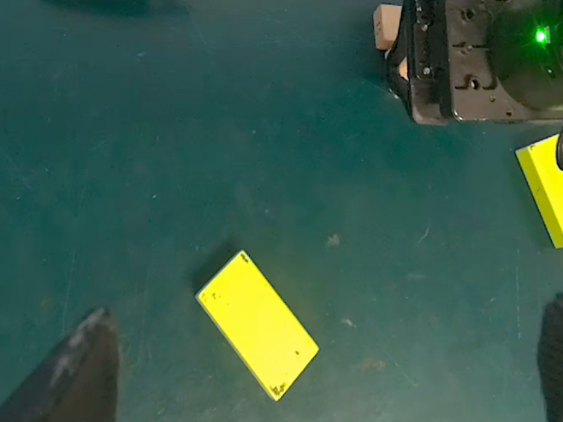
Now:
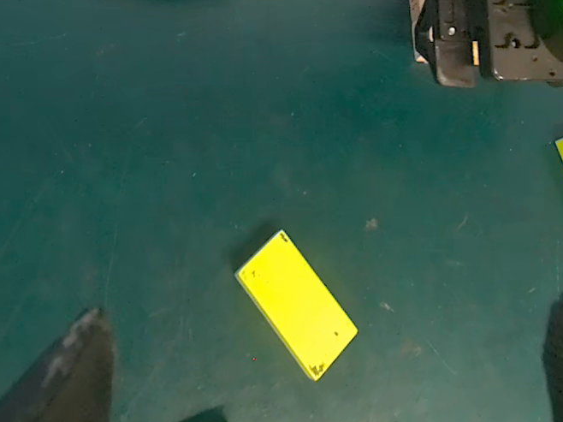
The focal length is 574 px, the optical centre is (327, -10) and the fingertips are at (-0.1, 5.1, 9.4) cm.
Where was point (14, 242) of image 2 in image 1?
out of view
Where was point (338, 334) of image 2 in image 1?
[299, 352]
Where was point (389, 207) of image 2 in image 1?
[351, 223]
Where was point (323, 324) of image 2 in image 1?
[284, 344]
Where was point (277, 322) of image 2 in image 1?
[238, 343]
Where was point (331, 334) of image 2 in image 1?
[292, 353]
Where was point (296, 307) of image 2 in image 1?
[257, 327]
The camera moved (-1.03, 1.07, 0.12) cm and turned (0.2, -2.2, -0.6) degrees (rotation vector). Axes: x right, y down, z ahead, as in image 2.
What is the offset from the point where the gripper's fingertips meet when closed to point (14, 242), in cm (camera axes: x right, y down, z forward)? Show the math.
In image 1: out of view, so can't triangulate
Depth by eye ≈ 27.2 cm
Right of the camera ≈ -14.8 cm
Down from the camera ≈ 11.1 cm
From the fingertips = (right, down, depth) − fingertips = (-14.8, 11.1, 27.2) − (-0.1, 5.1, 9.4) = (-14.7, 6.0, 17.8) cm
Would closing now pinch that exact spot? no
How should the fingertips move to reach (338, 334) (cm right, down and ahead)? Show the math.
In image 1: (299, 352)
Lens distortion: small
With the camera's turn undone = (299, 352) rotated by (-0.2, 2.2, 0.6) degrees = (317, 354)
Parallax in x = 317 − 338 = -21 px
Pixels from centre = 317 − 327 = -10 px
Depth = (focal length × move right − pixels from centre × move ahead) / parallax = (574 × (-1.03) − (-10) × 0.12) / (-21) = (-591.22 − (-1.2)) / (-21) = -590.02 / (-21) = 28.1 cm
Right of the camera ≈ 0.5 cm
Down from the camera ≈ 15.6 cm
From the fingertips = (right, down, depth) − fingertips = (0.5, 15.6, 28.1) − (-0.1, 5.1, 9.4) = (0.6, 10.5, 18.7) cm
Would closing now pinch that exact spot? no
